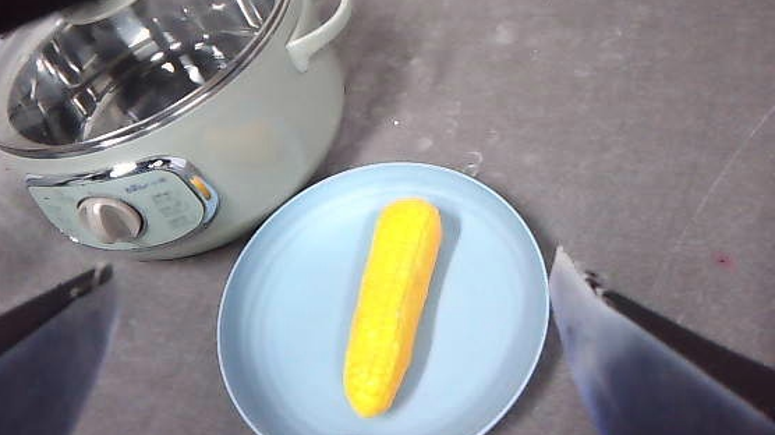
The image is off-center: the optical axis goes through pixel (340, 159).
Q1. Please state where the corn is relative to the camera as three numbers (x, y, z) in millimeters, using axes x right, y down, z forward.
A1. (36, 59, 366)

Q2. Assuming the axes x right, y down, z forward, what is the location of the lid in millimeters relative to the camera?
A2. (-197, -72, 519)

